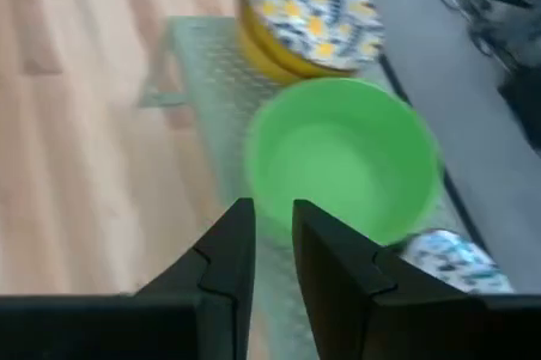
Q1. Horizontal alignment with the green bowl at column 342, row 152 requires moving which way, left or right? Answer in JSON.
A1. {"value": "right"}

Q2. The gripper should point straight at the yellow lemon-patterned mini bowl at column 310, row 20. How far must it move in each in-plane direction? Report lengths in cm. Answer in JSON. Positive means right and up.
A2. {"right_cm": 4.3, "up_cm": 4.3}

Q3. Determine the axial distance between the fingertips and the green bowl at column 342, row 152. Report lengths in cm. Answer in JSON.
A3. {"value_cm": 17.3}

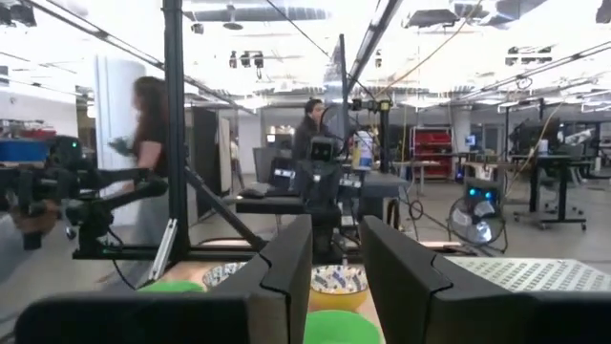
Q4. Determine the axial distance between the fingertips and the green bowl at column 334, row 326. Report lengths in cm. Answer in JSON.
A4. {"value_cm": 24.5}

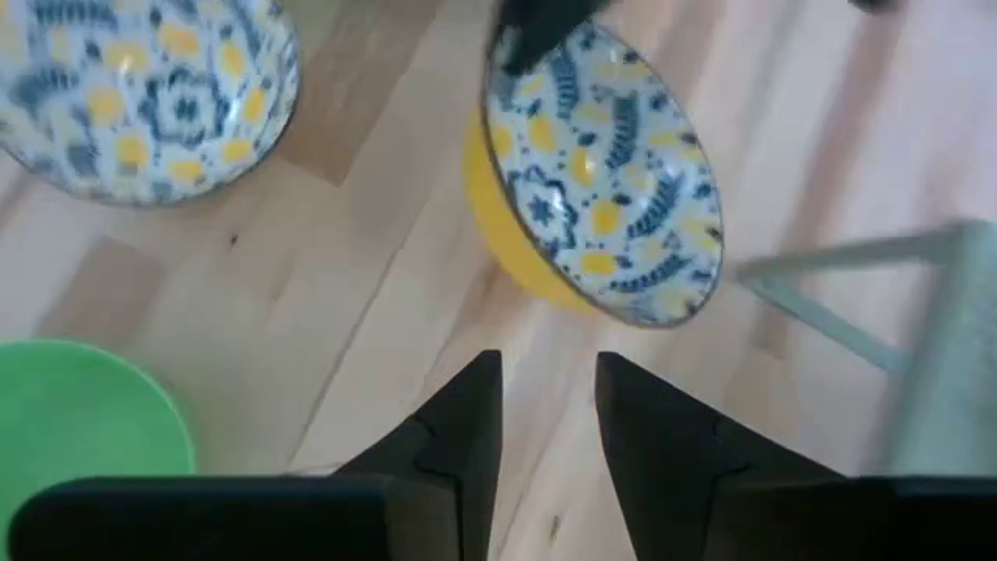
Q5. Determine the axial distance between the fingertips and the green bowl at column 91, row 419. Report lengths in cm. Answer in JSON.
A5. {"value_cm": 10.4}

